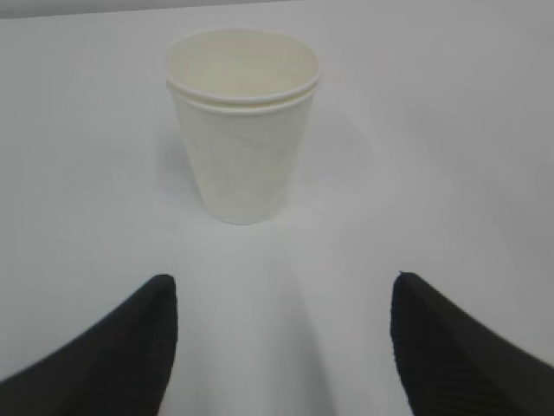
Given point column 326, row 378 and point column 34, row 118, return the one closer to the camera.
Point column 326, row 378.
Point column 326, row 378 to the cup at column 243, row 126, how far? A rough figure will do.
11 cm.
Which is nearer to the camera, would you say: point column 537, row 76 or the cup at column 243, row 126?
The cup at column 243, row 126.
